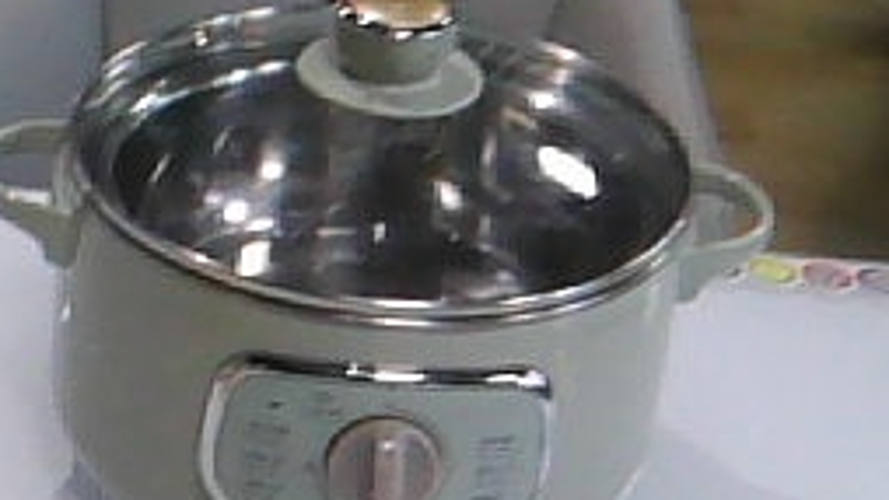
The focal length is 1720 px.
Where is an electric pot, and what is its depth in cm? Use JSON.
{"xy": [337, 431], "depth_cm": 57.7}
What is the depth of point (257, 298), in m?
0.57
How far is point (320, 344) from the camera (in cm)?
57.0
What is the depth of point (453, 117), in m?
0.64
